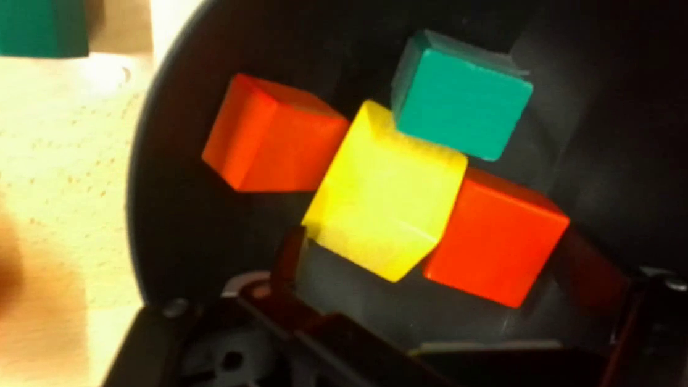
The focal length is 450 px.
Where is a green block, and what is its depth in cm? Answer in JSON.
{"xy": [464, 102], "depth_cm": 12.8}
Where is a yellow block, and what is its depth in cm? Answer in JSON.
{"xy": [387, 197], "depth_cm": 14.6}
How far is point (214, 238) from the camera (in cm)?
15.4
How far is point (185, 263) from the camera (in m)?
0.144
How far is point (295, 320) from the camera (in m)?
0.097
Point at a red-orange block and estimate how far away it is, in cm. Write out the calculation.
Pixel: (498, 241)
Edge pixels: (470, 293), (522, 188)
Size in pixels = √((522 − 470)² + (293 − 188)²) = 117 px
True size ≈ 4.1 cm
Distance from the camera = focal length × true size ÷ size in pixels = 450 × 4.1 ÷ 117 = 15.8 cm
